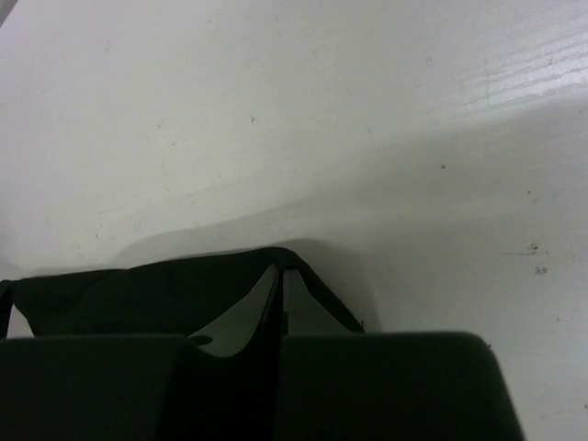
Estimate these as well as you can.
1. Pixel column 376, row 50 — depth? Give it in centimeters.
13.9cm
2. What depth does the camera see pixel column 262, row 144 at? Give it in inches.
7.1in
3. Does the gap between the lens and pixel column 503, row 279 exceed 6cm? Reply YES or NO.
YES
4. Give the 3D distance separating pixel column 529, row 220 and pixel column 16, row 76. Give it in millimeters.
409mm
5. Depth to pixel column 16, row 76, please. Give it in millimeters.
322mm
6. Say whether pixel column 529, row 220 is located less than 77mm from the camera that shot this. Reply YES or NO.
NO
